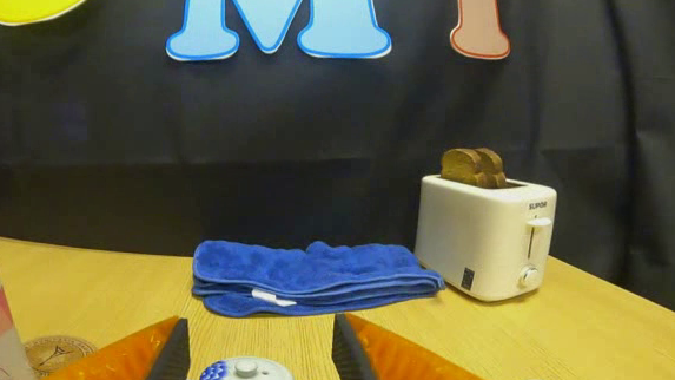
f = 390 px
Query: farther from camera: the spot at pixel column 323, row 227 or the spot at pixel column 196, row 51? Tell me briefly.
Result: The spot at pixel column 323, row 227.
Query: What is the Euclidean distance between the spot at pixel column 394, row 259 and the spot at pixel column 196, row 51? Use cm. Answer in a sentence.
Result: The distance is about 51.6 cm.
Query: which is nearer, the spot at pixel column 430, row 86 or the spot at pixel column 325, row 276
Answer in a sentence.
Result: The spot at pixel column 325, row 276 is closer to the camera.
Query: Depth comparison between the spot at pixel column 394, row 259 and the spot at pixel column 85, row 299: which is farther? Tell me briefly.
Result: The spot at pixel column 394, row 259.
Query: What depth would a depth sensor at the camera report for the spot at pixel column 454, row 35? Use cm. Answer in a sentence.
Result: It's 67.4 cm away.
Query: Please estimate how far the spot at pixel column 430, row 86 lies from the spot at pixel column 85, row 299. Use cm. Tell me briefly.
Result: Somewhere around 69.7 cm.
